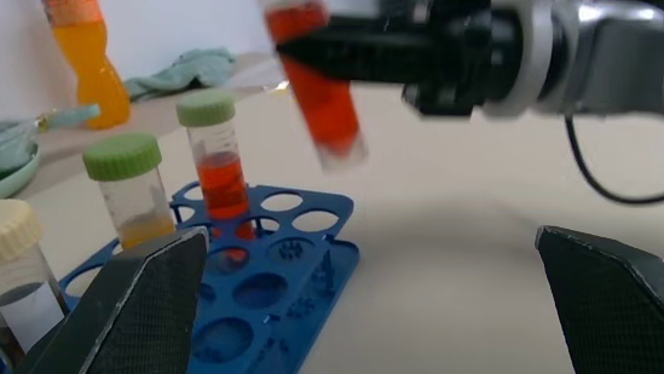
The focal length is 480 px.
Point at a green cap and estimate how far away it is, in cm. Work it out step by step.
Location: (127, 156)
Opposite edges: (87, 167), (157, 147)
Size in pixels = √((157 - 87)² + (167 - 147)²) = 73 px
Physical size ≈ 3.2 cm
Depth = focal length · physical size / size in pixels = 480 · 3.2 / 73 = 21.0 cm
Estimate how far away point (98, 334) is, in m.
0.061
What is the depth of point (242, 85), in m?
0.764
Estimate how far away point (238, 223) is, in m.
0.290
